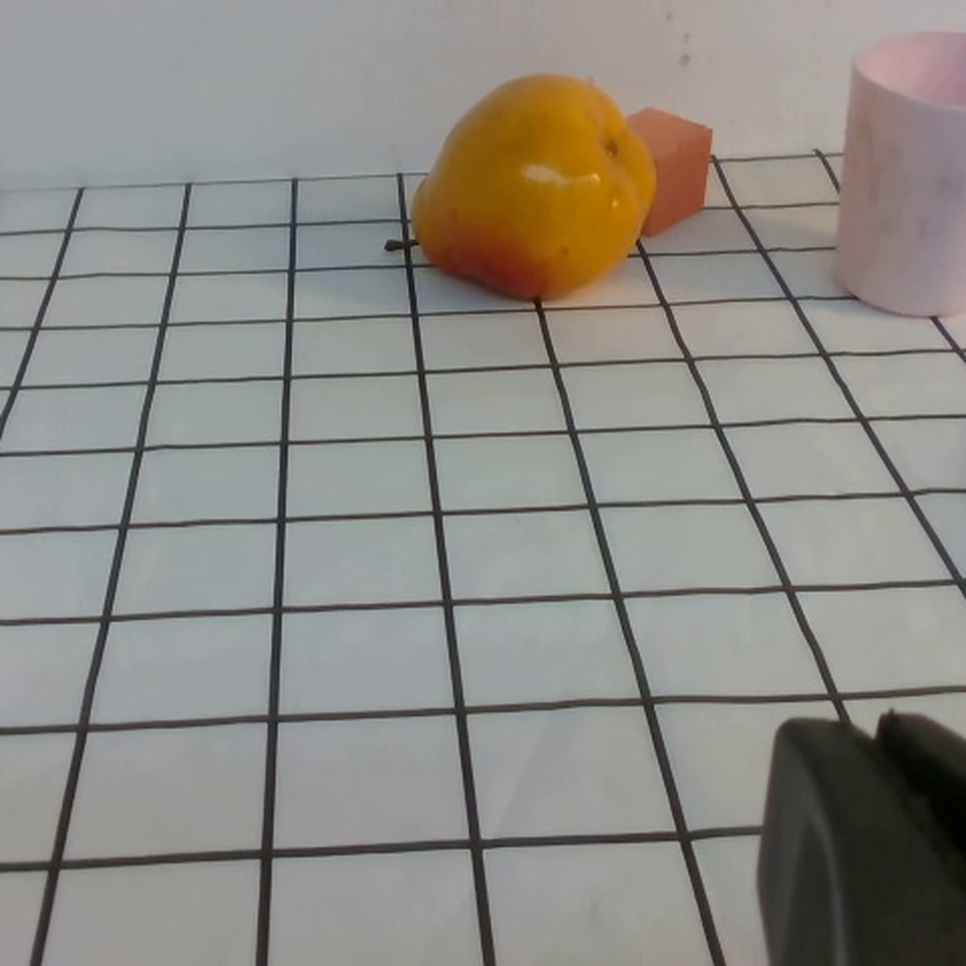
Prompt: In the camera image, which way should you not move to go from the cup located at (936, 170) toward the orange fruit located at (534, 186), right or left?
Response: right

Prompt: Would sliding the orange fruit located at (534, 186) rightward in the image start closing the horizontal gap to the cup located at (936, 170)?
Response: yes

